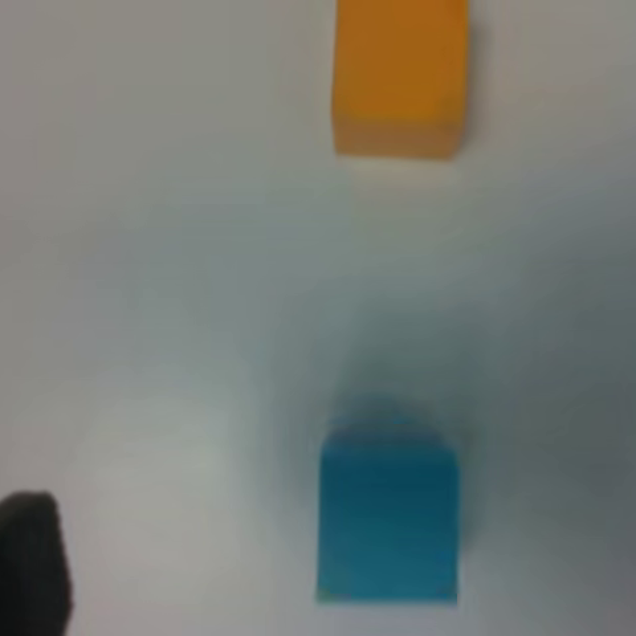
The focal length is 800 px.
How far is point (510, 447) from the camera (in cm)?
26.7
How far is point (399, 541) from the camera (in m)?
0.226
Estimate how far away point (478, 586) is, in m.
0.262
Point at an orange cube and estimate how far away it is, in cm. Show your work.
Pixel: (400, 73)
Edges: (333, 76), (467, 80)
Size in the image = √((467 - 333)² + (80 - 76)²) = 134 px
True size ≈ 4.0 cm
Distance = focal length · true size / size in the image = 800 · 4.0 / 134 = 23.9 cm
